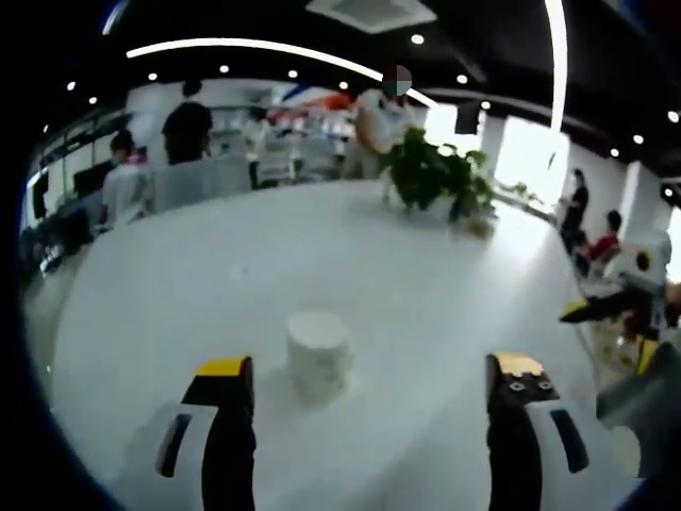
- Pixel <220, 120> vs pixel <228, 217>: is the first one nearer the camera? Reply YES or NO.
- NO
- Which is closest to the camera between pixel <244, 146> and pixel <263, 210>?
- pixel <263, 210>
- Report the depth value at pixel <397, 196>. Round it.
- 3 feet
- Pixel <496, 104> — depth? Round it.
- 12 feet
